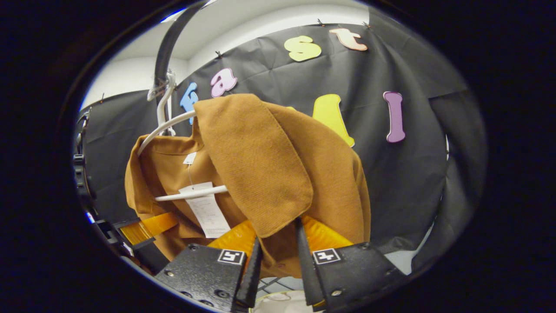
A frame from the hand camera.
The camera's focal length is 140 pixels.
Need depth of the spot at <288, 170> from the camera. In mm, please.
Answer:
110 mm.
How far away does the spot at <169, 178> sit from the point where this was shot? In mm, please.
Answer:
135 mm.
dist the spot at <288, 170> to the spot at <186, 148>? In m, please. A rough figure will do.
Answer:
0.14 m.
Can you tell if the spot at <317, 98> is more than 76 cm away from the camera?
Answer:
Nope.
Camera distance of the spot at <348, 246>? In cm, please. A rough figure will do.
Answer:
6 cm.
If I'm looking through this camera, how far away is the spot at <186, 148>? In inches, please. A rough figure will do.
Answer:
6 in.
